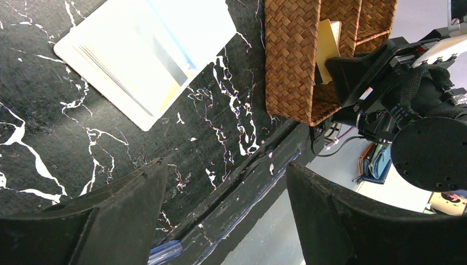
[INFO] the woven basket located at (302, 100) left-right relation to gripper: right
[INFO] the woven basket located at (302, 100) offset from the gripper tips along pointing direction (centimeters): 15
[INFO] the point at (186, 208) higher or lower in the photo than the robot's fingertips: lower
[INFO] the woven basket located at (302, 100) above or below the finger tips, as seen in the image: above
